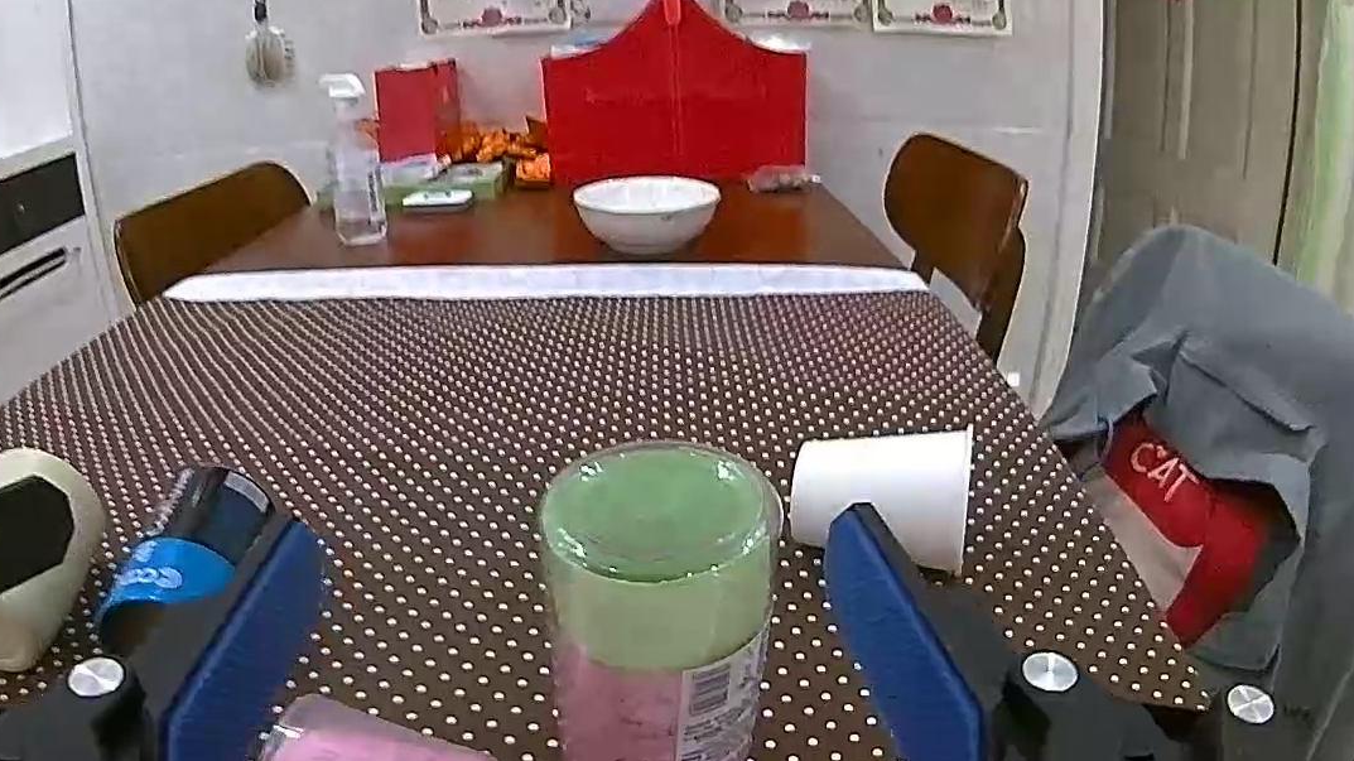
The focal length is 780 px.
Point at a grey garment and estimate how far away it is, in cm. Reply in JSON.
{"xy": [1152, 345], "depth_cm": 57.9}
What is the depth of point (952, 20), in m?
1.240
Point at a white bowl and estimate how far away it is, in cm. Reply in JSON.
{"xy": [634, 213], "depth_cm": 82.4}
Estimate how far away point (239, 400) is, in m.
0.569
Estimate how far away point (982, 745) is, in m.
0.066
